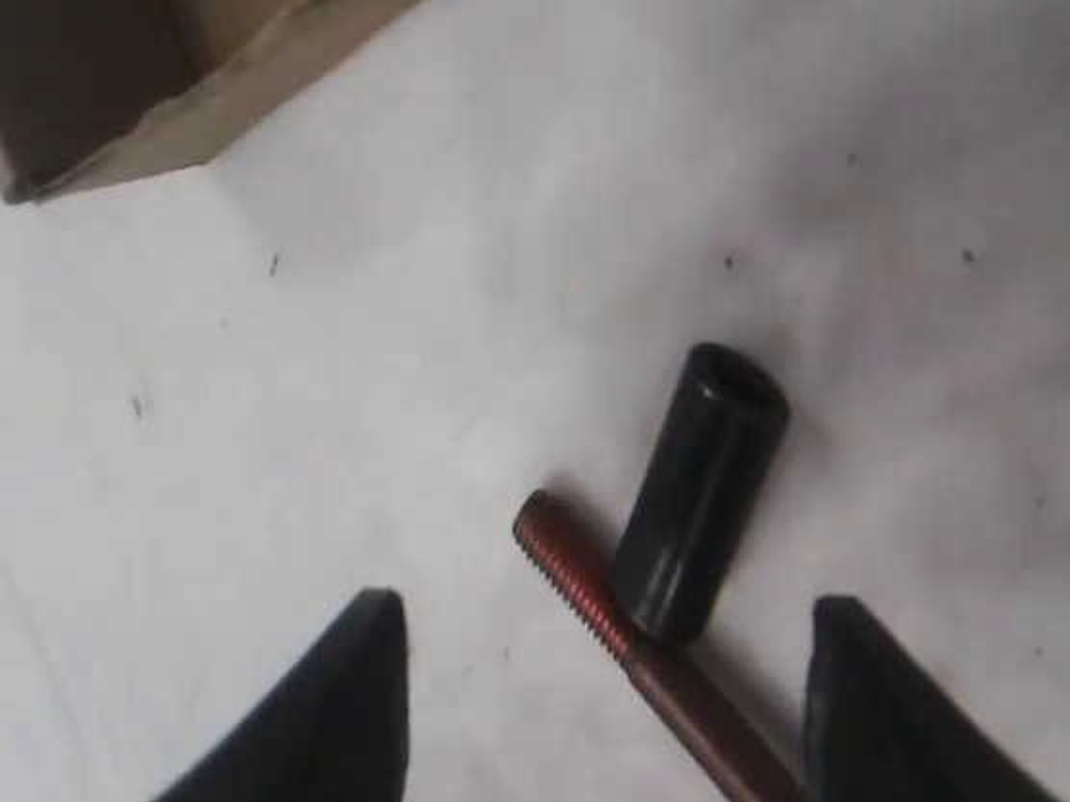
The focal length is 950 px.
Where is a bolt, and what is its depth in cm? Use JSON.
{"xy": [716, 733], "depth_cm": 16.5}
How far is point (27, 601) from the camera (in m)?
0.243
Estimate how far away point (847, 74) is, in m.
0.131
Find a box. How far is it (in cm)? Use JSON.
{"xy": [139, 58], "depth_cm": 18.2}
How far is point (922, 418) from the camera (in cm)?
14.5
